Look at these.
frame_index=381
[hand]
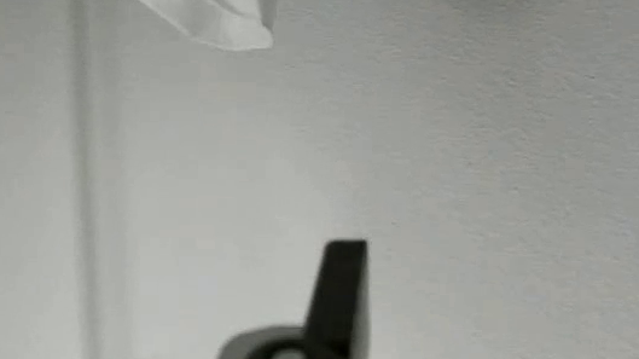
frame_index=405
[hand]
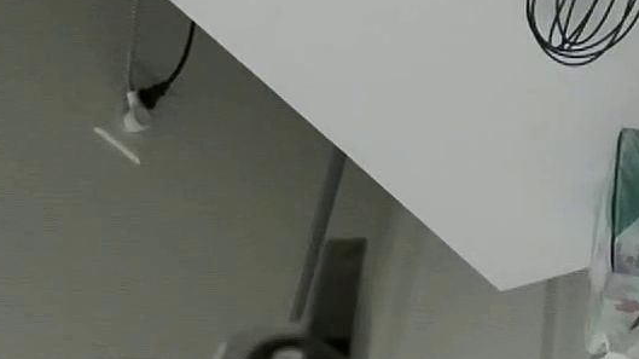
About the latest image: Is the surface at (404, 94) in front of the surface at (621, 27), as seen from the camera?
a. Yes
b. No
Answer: b
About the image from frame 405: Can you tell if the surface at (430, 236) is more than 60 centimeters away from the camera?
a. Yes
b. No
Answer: a
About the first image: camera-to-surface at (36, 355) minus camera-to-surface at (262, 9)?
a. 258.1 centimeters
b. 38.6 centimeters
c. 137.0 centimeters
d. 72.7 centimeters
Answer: b
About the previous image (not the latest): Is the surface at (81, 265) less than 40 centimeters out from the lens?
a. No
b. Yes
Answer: a
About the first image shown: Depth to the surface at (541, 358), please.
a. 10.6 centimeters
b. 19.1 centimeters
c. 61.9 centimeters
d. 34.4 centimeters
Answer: c
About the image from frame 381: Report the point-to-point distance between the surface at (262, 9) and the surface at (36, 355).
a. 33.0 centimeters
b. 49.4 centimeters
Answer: b
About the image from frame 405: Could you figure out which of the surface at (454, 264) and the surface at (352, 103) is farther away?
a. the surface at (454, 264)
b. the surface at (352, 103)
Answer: a
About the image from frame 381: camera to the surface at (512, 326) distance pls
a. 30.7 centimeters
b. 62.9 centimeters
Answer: b
